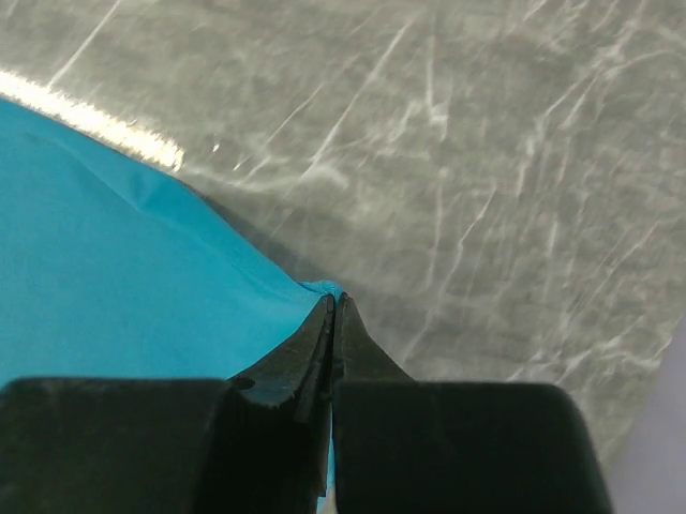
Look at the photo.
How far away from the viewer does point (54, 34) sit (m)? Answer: 0.194
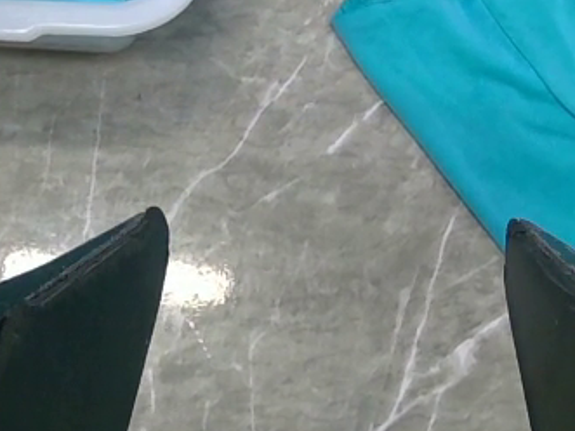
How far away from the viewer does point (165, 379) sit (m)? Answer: 0.342
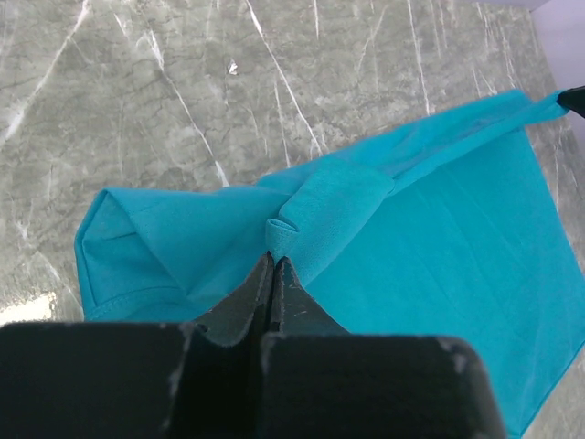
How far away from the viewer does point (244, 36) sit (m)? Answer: 0.310
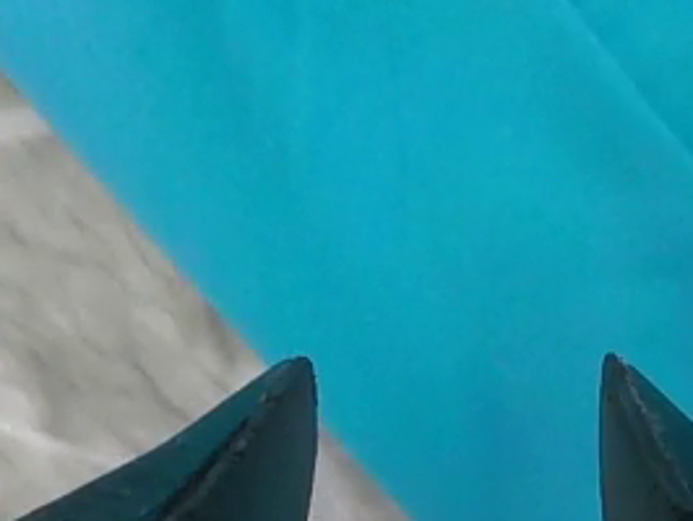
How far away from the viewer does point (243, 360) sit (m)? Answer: 0.242
